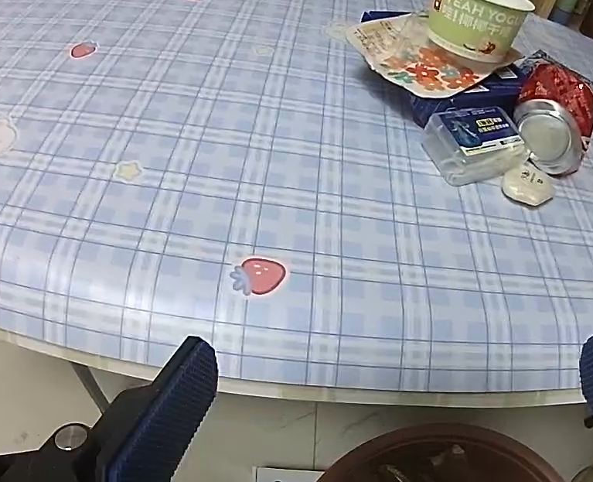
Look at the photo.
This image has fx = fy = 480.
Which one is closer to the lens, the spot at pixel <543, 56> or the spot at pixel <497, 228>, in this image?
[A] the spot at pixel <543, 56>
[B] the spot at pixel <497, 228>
B
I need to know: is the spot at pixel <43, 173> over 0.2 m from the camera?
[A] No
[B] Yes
B
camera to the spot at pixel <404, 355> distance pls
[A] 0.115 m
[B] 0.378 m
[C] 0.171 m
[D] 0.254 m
D
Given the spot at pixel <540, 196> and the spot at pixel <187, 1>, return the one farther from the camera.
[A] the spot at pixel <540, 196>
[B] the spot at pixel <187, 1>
B
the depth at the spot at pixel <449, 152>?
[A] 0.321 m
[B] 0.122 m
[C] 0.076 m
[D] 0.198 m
A
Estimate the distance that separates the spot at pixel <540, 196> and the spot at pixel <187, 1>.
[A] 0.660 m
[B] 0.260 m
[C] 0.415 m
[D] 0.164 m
C
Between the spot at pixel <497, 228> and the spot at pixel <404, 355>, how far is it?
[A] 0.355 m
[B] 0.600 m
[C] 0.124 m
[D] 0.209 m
C
